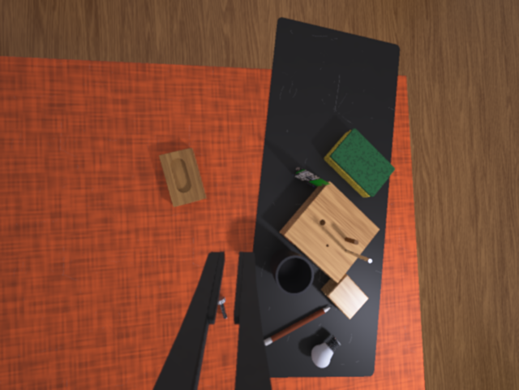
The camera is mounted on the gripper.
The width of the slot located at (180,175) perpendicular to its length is 2.1 centimeters.
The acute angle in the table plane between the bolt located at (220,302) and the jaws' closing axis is 74°.
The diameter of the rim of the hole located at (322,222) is 0.9 centimeters.
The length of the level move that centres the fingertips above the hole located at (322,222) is 13.9 centimeters.
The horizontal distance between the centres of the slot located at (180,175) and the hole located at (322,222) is 21.8 centimeters.
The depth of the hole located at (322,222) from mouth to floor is 1.8 centimeters.
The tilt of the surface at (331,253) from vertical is 90°.
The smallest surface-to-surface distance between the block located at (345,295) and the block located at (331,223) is 0.5 centimeters.
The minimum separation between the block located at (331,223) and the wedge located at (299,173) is 0.5 centimeters.
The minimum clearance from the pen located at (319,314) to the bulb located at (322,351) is 3.4 centimeters.
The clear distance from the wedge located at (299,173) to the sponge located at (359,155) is 3.1 centimeters.
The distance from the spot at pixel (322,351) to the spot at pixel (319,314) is 5.0 centimeters.
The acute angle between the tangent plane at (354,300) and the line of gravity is 90°.
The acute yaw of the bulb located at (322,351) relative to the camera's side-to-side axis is 40°.
